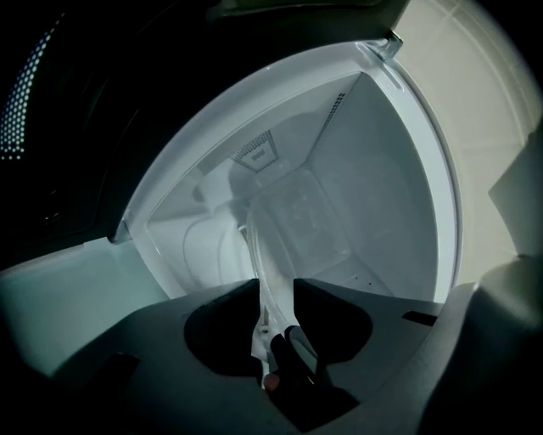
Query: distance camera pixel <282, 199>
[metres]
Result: 0.313
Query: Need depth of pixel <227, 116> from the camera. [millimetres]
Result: 48
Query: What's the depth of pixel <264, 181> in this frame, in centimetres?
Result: 28.2
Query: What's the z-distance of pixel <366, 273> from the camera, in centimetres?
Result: 24.4
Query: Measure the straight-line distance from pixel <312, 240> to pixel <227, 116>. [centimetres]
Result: 32.0
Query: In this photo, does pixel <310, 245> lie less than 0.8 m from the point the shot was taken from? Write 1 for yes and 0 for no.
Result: 1
